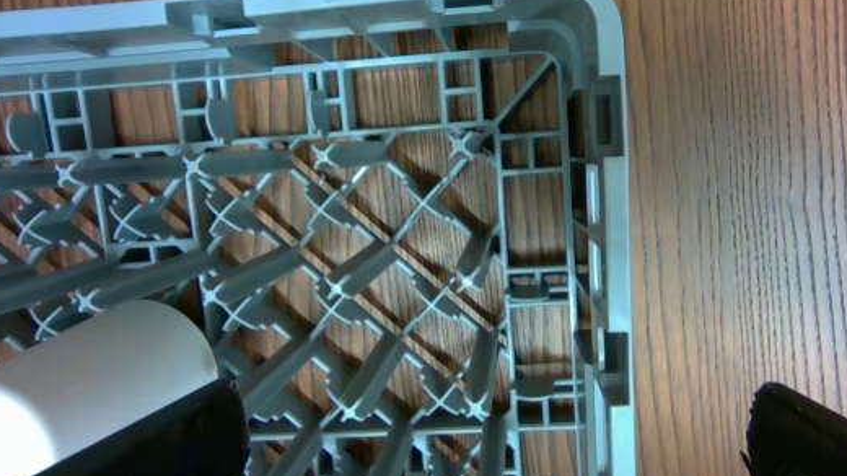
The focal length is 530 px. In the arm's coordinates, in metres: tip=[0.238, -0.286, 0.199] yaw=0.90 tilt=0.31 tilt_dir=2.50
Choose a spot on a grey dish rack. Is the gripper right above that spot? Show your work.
Grey dish rack: pixel (191, 44)
Going straight down, the gripper lands at: (501, 236)
Gap right in the picture ~ -0.135 m
Gap up in the picture ~ 0.092 m
Picture right, in the arm's axes = (cos(yaw), sin(yaw)) = (cos(0.90), sin(0.90)) = (0.622, 0.783)
Picture up, in the arm's axes = (-sin(yaw), cos(yaw)) = (-0.783, 0.622)
Move = gap right * picture right + gap up * picture up = -0.135 * (0.622, 0.783) + 0.092 * (-0.783, 0.622) = (-0.156, -0.048) m
New position = tip + move = (0.238, -0.286) + (-0.156, -0.048) = (0.082, -0.334) m
Distance to move = sqrt((-0.156)**2 + (-0.048)**2) = 0.163 m
Lined up (within 0.02 m)? 0.163 >= 0.02, so no
